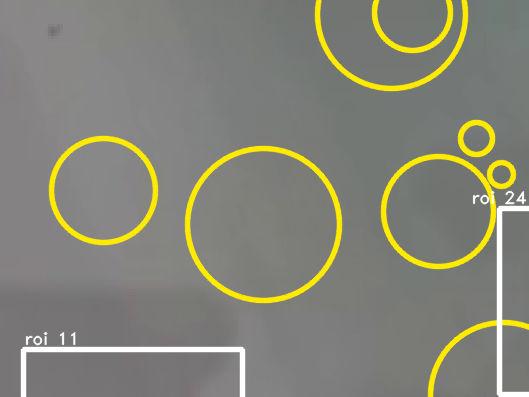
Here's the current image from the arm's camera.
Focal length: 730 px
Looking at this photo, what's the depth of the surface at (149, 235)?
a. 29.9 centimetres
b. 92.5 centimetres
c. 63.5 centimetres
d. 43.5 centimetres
a
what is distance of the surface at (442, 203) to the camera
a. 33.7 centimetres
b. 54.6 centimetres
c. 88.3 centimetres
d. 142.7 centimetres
a
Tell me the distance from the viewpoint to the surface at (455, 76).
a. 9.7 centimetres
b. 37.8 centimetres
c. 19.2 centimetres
b
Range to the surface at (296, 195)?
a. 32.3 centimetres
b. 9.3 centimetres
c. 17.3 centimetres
a
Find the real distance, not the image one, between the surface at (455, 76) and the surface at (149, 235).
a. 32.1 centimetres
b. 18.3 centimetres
b
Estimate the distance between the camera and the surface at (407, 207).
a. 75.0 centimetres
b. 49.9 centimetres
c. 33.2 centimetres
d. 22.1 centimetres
c
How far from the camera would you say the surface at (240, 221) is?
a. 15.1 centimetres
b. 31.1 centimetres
b
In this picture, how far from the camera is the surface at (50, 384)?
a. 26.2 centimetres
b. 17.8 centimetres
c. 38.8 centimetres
a
